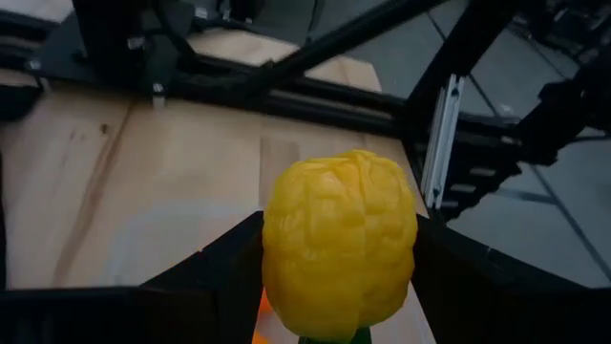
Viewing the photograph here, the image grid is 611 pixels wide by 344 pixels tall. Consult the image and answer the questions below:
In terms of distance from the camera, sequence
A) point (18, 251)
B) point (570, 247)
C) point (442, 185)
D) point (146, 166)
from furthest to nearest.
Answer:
point (570, 247) > point (442, 185) > point (146, 166) > point (18, 251)

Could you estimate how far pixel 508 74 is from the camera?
3168 millimetres

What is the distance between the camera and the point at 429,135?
40.2 cm

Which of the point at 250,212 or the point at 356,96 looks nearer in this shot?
the point at 250,212

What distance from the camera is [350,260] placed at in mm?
78

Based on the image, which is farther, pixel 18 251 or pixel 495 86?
pixel 495 86

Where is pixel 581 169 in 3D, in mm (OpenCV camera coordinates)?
(2096, -40, 2335)

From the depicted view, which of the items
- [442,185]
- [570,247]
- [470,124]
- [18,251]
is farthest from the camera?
[570,247]

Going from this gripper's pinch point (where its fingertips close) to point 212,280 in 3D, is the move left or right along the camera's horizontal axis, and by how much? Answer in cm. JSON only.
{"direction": "left", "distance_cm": 2.9}

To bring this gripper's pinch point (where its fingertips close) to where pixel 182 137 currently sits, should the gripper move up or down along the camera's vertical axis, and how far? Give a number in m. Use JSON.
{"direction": "up", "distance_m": 0.058}

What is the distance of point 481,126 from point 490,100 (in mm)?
2562

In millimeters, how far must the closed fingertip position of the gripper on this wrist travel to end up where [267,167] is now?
224

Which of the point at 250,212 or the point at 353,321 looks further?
the point at 250,212

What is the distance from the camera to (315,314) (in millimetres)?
79

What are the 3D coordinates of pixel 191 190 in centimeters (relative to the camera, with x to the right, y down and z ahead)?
(-10.6, 1.4, 28.1)

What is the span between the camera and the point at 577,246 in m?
1.736

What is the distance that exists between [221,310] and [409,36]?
3.407 metres

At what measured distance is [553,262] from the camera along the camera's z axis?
5.231 ft

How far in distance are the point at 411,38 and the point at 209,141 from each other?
3.163 m

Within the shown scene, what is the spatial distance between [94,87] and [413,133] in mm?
372

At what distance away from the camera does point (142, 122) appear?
314mm

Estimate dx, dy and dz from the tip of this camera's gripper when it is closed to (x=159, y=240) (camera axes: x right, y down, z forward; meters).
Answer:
(-0.127, 0.033, 0.134)

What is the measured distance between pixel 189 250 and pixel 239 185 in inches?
3.11

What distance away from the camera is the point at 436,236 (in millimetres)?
83

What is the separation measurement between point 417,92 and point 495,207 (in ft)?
5.478

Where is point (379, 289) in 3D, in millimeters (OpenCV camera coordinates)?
(19, 31, 83)

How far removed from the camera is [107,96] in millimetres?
321
